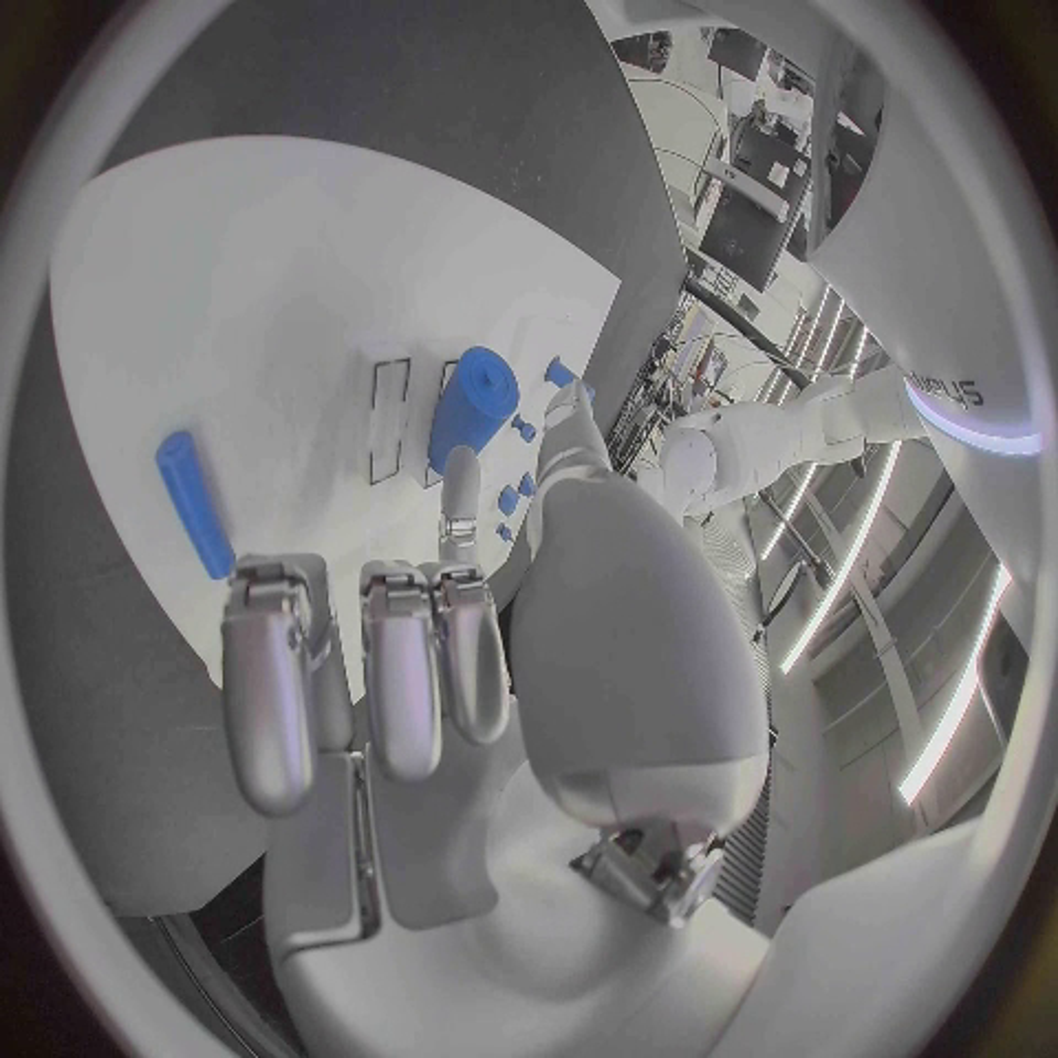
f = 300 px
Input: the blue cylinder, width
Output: 1.2 inches
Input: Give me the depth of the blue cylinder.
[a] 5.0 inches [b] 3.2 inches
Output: a
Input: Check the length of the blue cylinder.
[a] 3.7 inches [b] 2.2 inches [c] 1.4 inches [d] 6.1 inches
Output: b
